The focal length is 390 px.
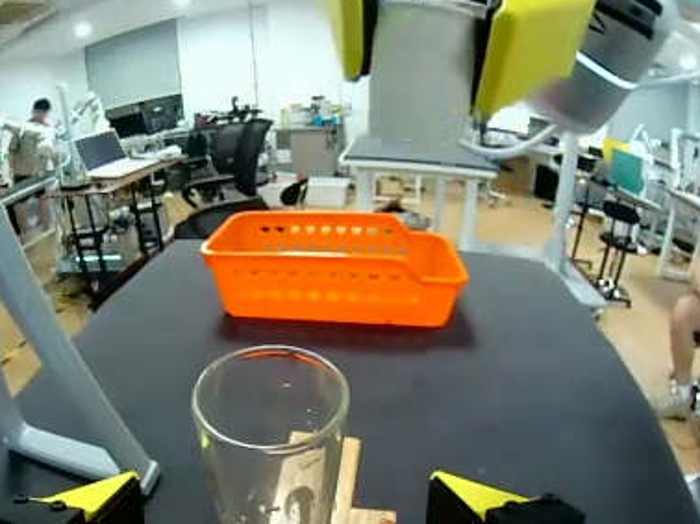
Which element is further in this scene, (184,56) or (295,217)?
(184,56)

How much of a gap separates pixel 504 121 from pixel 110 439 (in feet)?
17.814

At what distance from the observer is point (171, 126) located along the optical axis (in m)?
5.043

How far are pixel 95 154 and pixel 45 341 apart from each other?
7.096 feet

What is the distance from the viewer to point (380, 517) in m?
0.209

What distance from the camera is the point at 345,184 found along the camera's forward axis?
12.538 feet

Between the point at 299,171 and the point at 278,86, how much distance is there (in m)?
1.696

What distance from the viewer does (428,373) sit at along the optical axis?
372 mm

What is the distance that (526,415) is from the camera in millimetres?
319

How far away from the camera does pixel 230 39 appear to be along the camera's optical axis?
181.10 inches

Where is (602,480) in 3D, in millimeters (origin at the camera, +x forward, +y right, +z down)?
(245, 225, 165)

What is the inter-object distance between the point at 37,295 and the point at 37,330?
20 mm

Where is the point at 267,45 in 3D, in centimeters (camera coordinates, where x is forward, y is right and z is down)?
(464.6, -94.6, -296.4)

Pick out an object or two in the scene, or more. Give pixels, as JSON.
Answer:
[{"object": "clear test tube", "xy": [267, 484]}]

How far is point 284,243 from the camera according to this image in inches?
21.42

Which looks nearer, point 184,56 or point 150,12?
point 150,12

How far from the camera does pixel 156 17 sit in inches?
163.36

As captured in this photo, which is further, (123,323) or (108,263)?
(108,263)
